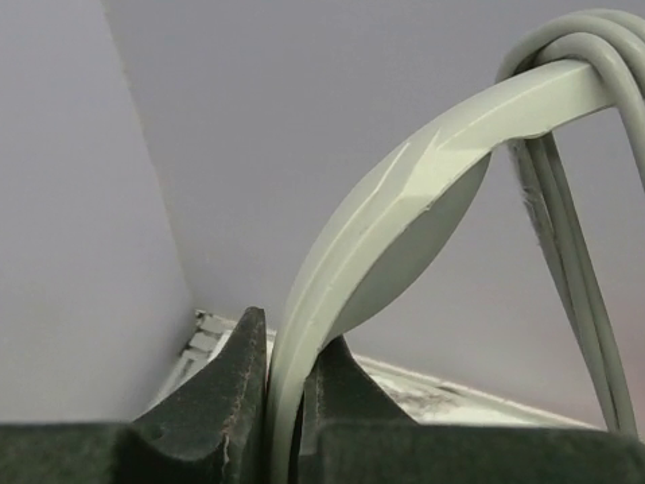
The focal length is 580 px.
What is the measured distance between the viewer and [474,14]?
0.404 m

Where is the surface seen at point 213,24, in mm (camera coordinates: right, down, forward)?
(-92, -182, 490)

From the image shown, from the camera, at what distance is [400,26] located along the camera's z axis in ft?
1.413

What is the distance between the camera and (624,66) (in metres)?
0.095

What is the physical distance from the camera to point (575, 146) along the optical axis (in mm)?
446

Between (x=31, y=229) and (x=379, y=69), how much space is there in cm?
31.8

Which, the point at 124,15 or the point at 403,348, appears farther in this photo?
the point at 403,348

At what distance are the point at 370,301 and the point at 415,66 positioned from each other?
0.374 meters

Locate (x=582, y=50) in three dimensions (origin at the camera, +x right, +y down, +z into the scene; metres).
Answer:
(0.043, -0.032, 0.097)

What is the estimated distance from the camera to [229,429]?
7.3 cm

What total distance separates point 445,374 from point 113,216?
1.413 ft

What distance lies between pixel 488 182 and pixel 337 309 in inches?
16.98

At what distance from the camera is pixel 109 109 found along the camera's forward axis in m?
0.552

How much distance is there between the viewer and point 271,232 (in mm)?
654

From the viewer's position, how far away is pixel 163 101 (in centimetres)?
57.2

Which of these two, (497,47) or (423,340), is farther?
(423,340)

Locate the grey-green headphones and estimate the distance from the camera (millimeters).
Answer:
[418,166], 97 millimeters

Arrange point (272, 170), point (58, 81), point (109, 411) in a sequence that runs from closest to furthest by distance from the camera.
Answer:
point (58, 81) < point (272, 170) < point (109, 411)
